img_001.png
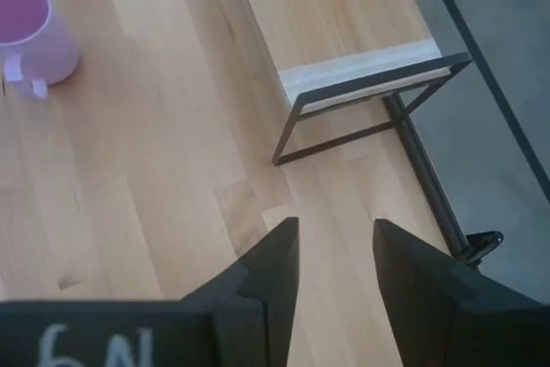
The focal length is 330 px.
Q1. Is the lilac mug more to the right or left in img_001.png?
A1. Left.

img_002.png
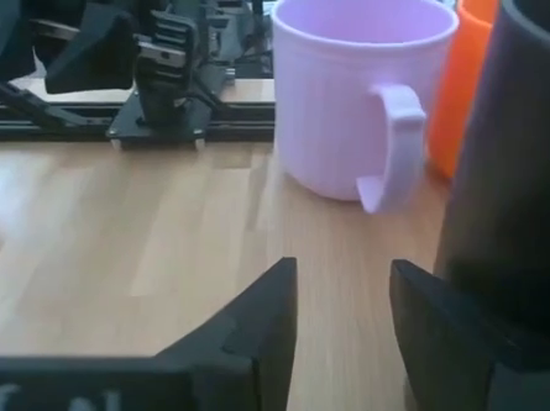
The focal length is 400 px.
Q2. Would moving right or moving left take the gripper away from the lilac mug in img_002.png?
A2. Left.

